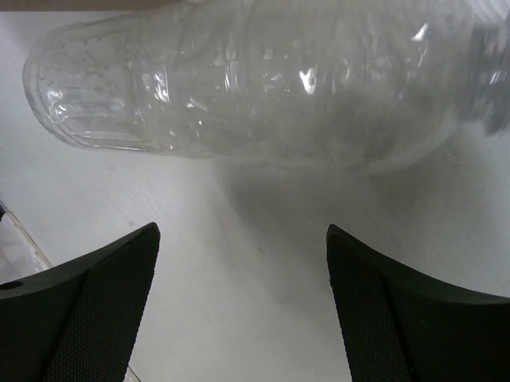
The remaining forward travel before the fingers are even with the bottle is 3.3 cm.
